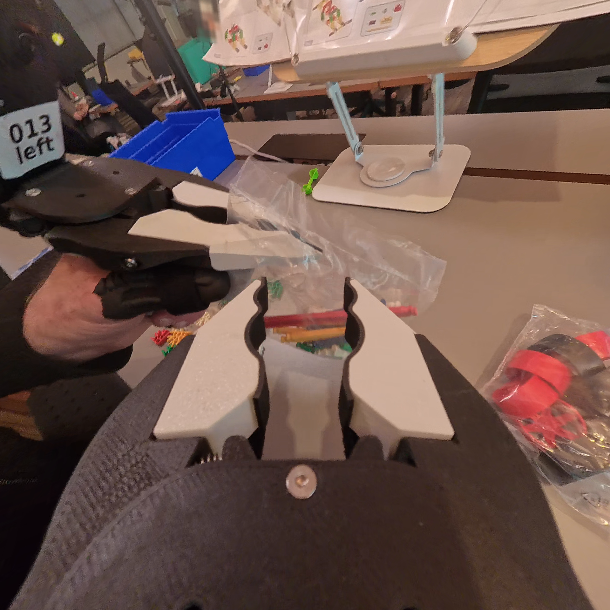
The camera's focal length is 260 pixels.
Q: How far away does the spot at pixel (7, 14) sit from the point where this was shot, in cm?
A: 9.5 centimetres
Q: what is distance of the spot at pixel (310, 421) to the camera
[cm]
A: 25.6 centimetres
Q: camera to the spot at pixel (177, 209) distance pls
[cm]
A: 15.6 centimetres
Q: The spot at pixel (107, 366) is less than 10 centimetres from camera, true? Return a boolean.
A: False
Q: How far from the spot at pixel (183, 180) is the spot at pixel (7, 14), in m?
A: 0.084 metres
